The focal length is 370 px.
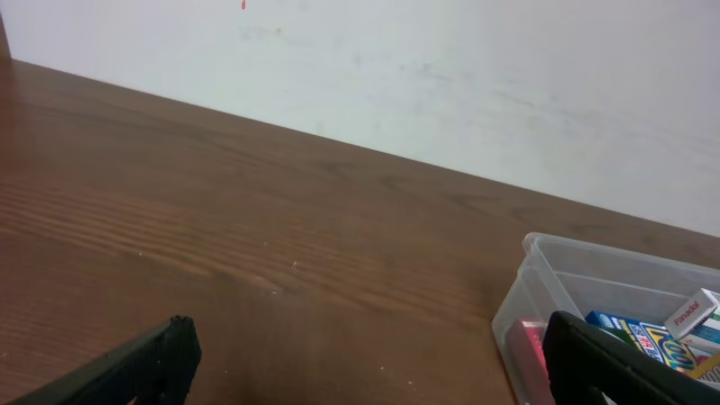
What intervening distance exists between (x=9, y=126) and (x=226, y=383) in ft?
1.38

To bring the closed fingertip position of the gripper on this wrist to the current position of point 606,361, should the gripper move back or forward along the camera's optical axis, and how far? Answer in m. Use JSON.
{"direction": "back", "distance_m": 0.024}

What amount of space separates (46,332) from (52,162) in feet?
0.75

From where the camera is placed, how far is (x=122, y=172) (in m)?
0.40

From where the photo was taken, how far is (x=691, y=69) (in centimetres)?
52.5

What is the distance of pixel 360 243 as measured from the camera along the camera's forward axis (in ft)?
1.31

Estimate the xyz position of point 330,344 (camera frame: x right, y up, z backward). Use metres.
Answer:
(-0.026, -0.110, -0.283)

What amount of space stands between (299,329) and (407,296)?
0.11 meters

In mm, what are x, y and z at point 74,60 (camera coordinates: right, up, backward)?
(-453, 225, -567)

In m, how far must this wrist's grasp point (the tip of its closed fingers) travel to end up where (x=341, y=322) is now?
0.22

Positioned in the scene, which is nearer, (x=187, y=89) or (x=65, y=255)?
(x=65, y=255)

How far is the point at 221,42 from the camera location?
540 millimetres

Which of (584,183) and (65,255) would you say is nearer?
(65,255)

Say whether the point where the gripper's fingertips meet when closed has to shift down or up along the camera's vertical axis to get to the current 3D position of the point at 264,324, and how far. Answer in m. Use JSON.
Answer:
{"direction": "down", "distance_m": 0.061}

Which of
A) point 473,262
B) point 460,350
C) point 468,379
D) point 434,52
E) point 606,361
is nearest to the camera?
point 606,361

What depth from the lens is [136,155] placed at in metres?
0.43

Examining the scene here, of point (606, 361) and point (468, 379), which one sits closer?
point (606, 361)

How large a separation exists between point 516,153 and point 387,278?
0.37 m

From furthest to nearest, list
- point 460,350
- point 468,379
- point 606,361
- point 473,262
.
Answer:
1. point 473,262
2. point 460,350
3. point 468,379
4. point 606,361

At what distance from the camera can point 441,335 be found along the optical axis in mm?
318

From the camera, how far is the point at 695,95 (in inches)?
21.40

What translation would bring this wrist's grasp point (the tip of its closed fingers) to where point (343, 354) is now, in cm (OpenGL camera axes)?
(-1.4, -8.2, -18.3)

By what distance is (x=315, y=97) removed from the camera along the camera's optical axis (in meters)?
0.57

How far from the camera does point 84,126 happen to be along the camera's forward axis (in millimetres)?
459

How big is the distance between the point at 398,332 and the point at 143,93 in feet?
1.82

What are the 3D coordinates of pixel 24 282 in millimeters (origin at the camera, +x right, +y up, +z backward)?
(-246, -58, -262)

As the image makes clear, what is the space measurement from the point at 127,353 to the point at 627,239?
2.240 feet
